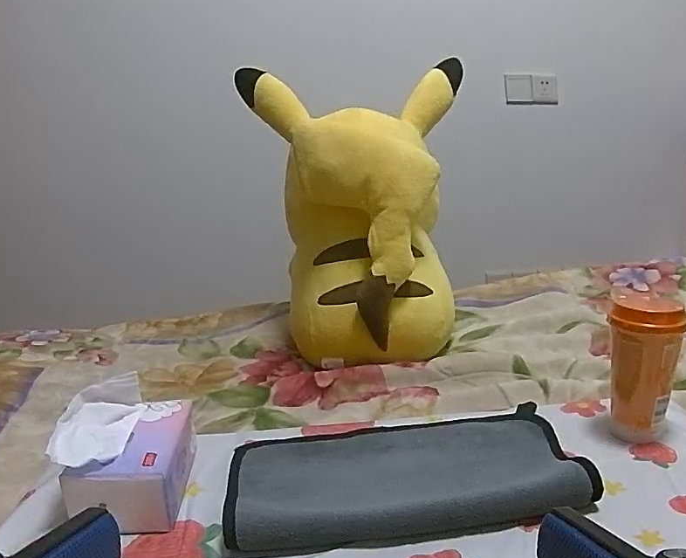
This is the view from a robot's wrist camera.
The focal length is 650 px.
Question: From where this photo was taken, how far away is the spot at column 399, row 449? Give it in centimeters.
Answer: 59.0 centimeters.

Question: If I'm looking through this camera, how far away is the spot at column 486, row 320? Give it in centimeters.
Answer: 103.4 centimeters.

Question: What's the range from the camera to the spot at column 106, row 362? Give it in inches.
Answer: 37.9 inches.

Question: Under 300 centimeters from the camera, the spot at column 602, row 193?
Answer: Yes.

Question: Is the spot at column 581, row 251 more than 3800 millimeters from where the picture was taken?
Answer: No.

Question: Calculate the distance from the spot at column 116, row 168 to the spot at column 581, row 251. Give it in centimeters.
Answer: 145.0 centimeters.

